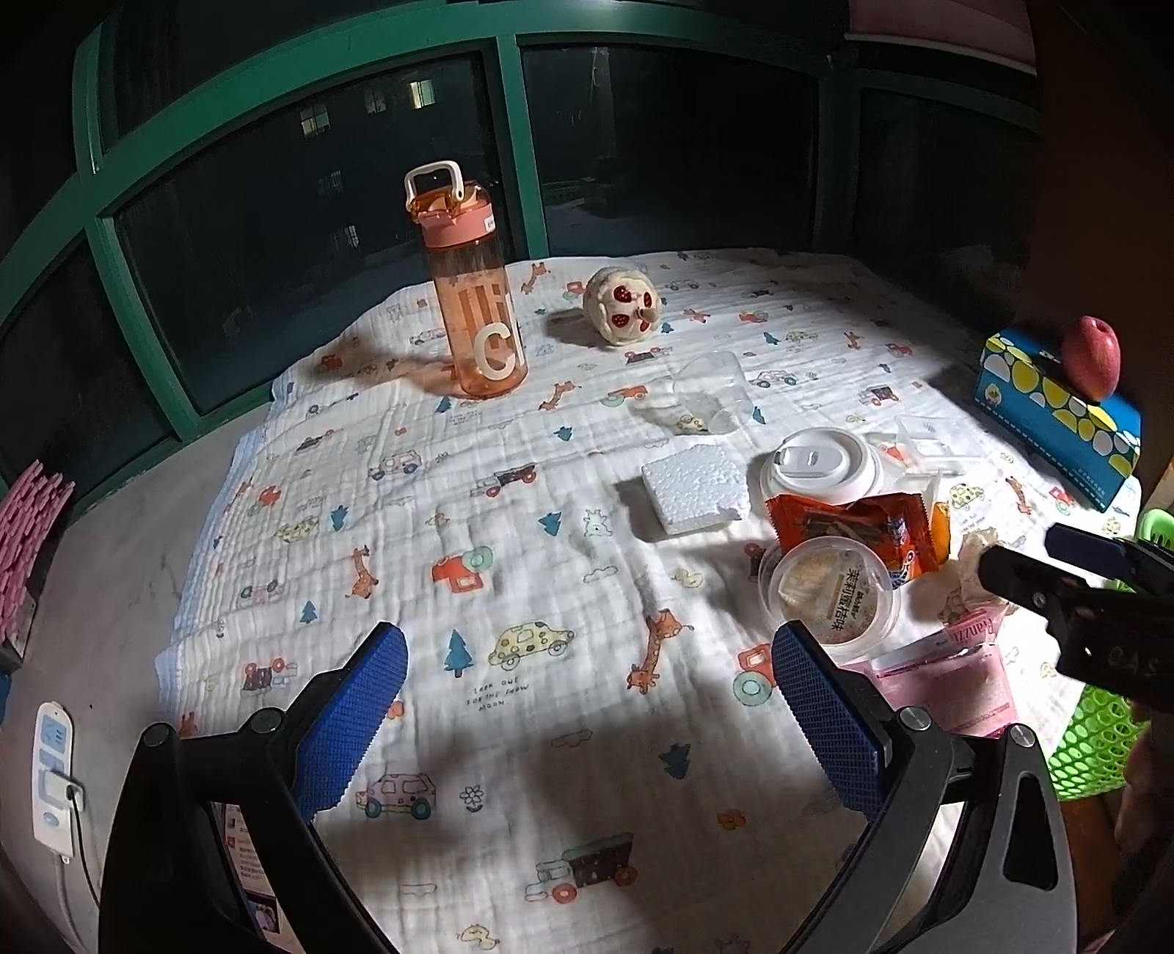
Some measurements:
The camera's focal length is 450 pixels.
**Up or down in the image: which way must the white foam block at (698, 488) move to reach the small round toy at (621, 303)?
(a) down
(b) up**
b

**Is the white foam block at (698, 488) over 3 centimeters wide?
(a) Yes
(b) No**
a

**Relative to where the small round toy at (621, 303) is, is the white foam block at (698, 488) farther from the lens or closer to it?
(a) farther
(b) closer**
b

